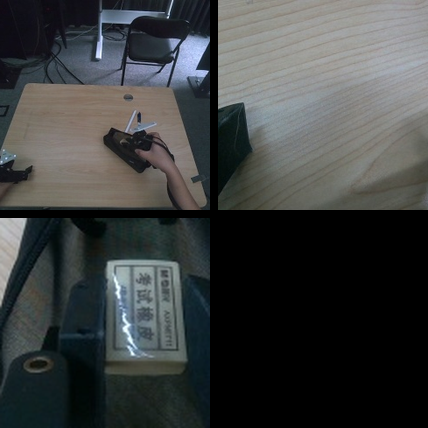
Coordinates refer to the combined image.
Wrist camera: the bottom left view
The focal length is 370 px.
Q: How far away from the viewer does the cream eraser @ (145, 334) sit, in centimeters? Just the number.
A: 9.9
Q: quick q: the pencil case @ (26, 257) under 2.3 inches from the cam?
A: no
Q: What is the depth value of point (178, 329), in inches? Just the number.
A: 3.9
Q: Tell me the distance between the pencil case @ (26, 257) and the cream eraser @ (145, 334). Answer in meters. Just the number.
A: 0.046
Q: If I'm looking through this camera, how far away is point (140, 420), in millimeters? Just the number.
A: 167
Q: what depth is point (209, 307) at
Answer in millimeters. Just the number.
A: 85
